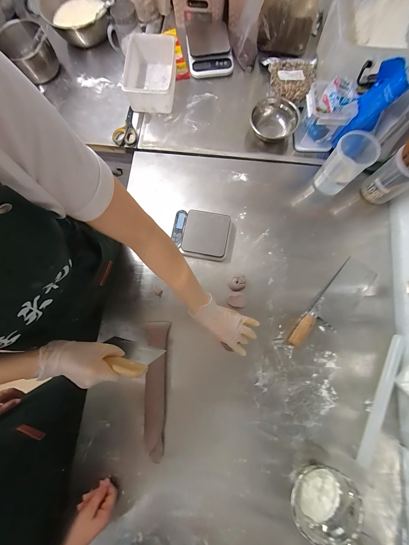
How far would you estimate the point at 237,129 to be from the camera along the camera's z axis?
2.142ft

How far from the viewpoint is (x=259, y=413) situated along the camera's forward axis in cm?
51.1

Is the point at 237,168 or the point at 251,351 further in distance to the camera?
the point at 237,168

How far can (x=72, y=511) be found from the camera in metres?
0.472

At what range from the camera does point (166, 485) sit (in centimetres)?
48.8

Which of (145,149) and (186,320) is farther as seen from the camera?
(145,149)

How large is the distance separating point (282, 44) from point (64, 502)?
1.425 m

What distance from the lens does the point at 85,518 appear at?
0.429 m

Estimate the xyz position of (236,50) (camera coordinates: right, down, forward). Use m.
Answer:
(0.110, -0.770, 0.701)

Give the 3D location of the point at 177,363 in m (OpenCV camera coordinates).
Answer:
(-0.074, 0.251, 0.557)

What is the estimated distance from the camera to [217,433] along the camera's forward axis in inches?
20.15

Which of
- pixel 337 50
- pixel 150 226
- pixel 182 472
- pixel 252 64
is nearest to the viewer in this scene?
pixel 150 226

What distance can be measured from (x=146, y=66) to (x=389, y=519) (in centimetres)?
146.7

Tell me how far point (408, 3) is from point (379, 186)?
1.603 ft

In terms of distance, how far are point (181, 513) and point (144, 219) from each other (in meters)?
0.673

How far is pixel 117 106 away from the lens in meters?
0.690

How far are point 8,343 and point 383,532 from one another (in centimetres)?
86.6

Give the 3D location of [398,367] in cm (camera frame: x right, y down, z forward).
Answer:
(47.6, 23.3, 49.7)

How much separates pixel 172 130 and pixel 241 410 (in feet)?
2.826

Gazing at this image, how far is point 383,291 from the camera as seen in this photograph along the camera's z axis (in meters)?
0.589

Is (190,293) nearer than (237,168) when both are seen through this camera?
Yes

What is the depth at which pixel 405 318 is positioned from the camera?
0.512 meters

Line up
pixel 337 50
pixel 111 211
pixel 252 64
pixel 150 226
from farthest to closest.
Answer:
pixel 252 64, pixel 337 50, pixel 150 226, pixel 111 211
